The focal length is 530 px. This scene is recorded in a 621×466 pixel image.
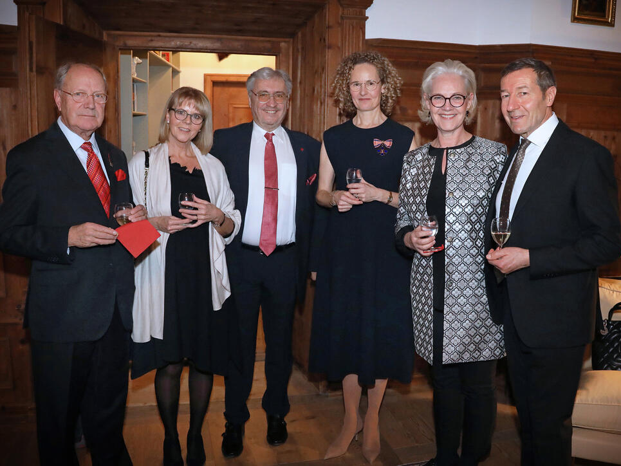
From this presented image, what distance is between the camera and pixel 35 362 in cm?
209

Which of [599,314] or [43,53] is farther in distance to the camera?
[43,53]

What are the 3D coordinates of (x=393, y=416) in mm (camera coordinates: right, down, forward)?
(545, 1207, 3488)

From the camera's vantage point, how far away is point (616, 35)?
400cm

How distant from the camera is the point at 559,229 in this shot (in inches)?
78.1

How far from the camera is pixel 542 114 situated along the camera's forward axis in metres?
2.07

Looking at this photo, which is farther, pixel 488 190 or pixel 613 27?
pixel 613 27

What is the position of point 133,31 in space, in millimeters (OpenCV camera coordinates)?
(-1339, -1526, 3989)

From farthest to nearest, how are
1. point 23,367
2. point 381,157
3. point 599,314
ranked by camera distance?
1. point 23,367
2. point 381,157
3. point 599,314

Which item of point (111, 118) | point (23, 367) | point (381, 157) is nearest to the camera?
point (381, 157)

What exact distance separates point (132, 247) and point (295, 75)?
8.18ft

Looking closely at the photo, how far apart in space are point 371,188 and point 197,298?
989 mm

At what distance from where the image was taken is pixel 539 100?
2073 millimetres

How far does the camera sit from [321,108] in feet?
12.2

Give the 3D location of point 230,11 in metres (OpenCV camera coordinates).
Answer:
(-0.55, -1.52, 3.64)

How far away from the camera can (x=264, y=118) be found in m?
2.92

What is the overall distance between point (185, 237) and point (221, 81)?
5.47 metres

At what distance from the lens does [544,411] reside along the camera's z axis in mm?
2050

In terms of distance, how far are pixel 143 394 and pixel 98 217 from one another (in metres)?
2.04

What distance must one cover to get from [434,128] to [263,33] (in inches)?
58.7

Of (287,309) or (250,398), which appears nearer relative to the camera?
(287,309)

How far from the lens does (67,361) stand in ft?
6.80

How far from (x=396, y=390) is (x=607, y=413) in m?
1.53
